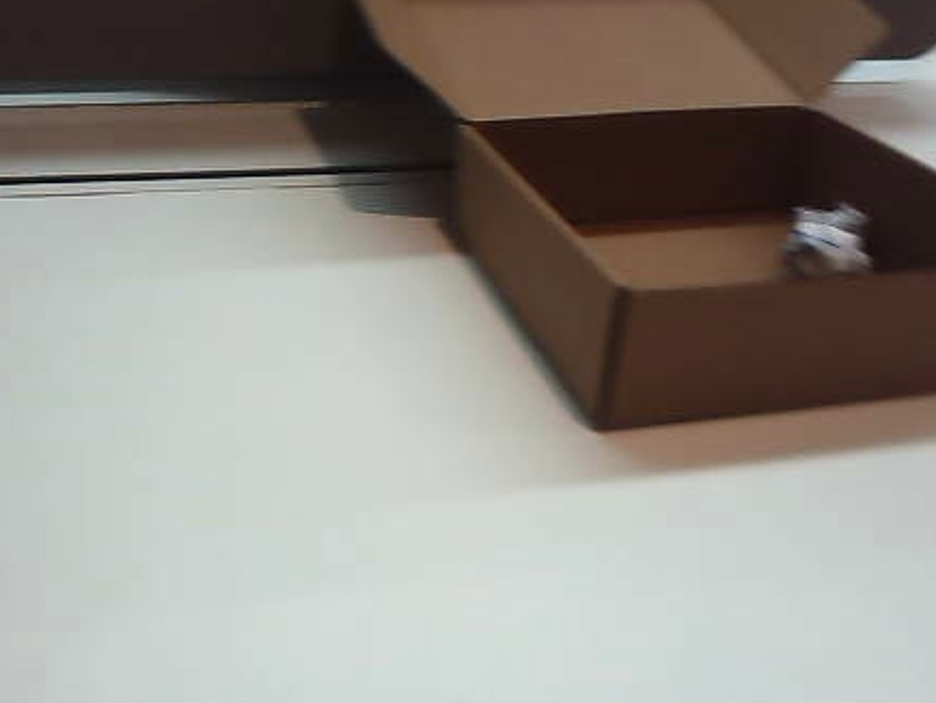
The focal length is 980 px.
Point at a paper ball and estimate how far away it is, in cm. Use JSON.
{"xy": [829, 238], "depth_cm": 47.1}
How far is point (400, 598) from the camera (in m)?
0.311
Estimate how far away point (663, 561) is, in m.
0.327
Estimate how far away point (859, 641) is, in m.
0.301
